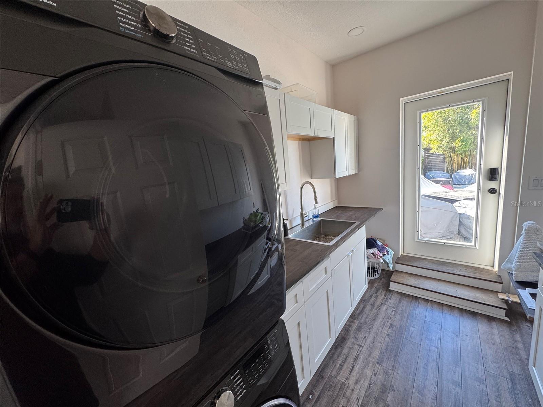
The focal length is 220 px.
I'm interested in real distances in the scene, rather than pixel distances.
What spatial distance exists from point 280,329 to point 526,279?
73.3 inches

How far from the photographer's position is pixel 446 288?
2.30 m

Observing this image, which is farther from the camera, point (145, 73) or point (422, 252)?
point (422, 252)

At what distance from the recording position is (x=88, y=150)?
0.32 meters

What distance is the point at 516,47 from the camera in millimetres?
1920

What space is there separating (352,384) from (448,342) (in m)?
0.91

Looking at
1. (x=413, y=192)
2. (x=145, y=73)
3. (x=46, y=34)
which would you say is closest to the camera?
(x=46, y=34)

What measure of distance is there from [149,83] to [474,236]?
10.5 ft

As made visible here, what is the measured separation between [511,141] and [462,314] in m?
1.65

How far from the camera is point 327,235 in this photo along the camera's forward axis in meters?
2.37

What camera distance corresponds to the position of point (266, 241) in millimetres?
602

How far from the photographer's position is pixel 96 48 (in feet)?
1.17

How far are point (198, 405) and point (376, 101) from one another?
3.10 meters

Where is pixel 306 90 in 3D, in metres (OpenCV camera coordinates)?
(0.34, -1.10, 2.15)

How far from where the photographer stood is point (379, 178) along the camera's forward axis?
2.78 metres

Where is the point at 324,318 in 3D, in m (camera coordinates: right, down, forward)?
(0.37, 0.81, 1.55)

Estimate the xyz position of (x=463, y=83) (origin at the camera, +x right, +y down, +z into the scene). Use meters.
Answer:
(1.89, -1.18, 2.18)

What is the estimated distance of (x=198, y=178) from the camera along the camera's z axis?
44cm

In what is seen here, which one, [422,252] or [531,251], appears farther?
[422,252]

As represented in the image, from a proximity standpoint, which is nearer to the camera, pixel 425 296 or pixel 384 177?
pixel 425 296

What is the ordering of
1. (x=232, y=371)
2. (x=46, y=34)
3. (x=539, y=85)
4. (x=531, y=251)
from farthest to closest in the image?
(x=539, y=85) → (x=531, y=251) → (x=232, y=371) → (x=46, y=34)

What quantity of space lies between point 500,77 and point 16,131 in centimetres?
319

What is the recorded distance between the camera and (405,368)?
1.55 meters
